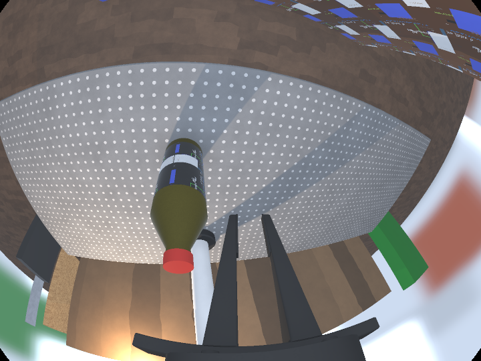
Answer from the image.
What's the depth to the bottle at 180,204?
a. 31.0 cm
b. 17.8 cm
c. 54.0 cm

b

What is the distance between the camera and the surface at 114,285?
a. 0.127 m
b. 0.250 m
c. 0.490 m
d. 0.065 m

c

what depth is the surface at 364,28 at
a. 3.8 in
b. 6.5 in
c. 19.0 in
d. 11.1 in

c

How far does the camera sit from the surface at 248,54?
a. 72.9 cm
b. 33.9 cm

a

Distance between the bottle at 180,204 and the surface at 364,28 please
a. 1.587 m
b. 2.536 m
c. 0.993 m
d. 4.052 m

c

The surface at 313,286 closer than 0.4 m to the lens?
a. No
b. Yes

a

